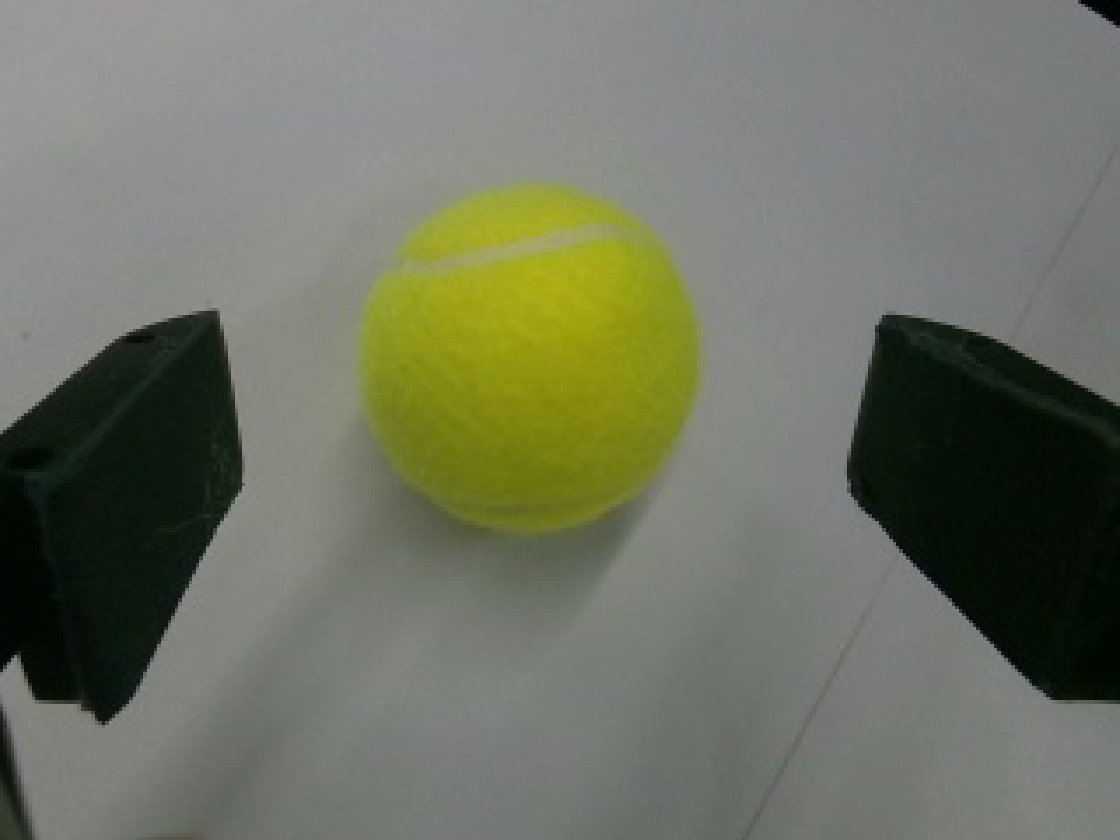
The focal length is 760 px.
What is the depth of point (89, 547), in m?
0.069
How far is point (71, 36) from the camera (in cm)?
20.3
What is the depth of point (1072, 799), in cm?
17.2
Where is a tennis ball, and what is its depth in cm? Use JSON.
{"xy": [530, 358], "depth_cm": 12.1}
